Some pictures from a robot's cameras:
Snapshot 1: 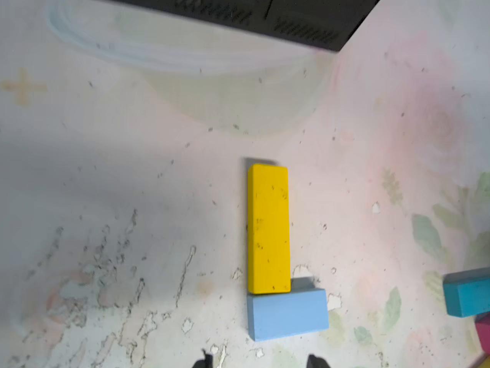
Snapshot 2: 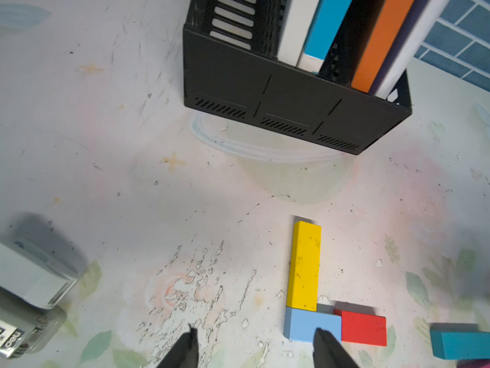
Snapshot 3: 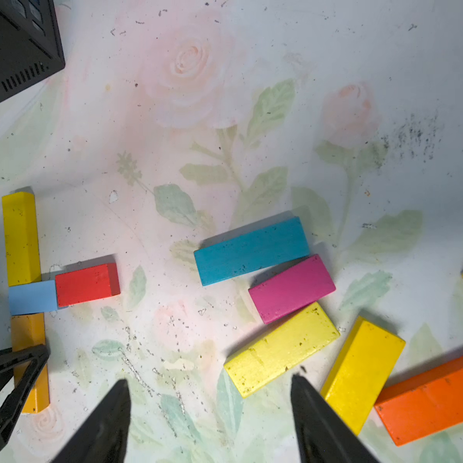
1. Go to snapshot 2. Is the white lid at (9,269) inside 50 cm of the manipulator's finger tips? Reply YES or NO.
YES
